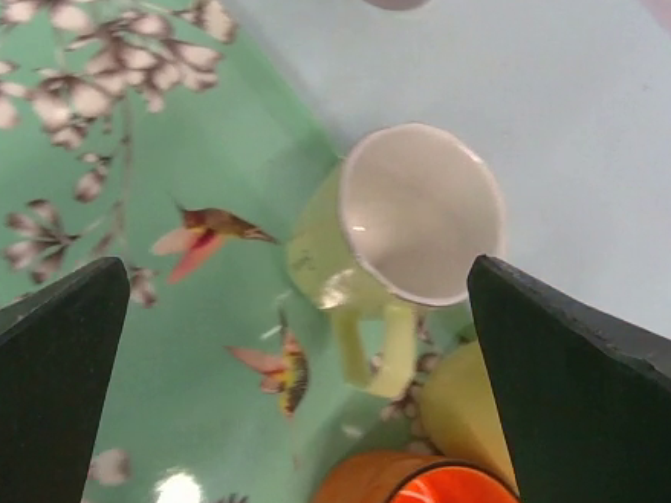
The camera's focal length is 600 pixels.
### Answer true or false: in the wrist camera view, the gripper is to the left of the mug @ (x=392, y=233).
true

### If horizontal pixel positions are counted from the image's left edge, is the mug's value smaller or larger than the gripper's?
larger

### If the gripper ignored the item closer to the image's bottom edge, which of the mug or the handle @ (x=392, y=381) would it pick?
the mug

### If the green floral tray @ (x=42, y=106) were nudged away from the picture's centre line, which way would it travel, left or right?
left

